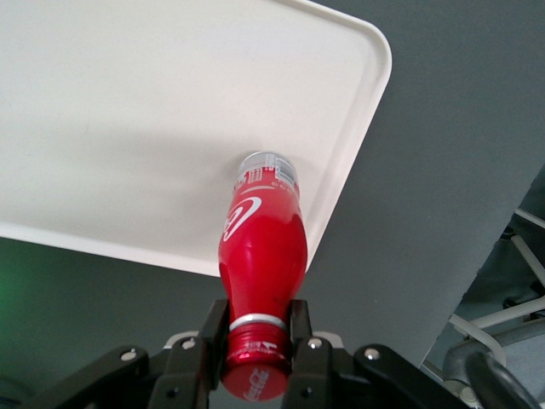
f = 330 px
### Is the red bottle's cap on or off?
The cap is on.

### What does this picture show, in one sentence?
A black gripper is grasping a red bottle beside a white tray on a grey surface.

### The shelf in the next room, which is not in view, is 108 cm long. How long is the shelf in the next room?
108 cm

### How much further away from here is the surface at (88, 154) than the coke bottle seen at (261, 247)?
13.1 cm

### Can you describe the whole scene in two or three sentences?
A black robotic gripper holds a red and silver bottle by its capped end, with the bottle's base over the edge of a white tray. The tray rests on a plain dark grey surface. Some pale metal bars are visible beyond the surface at the right edge.

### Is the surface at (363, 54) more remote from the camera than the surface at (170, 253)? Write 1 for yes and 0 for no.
0

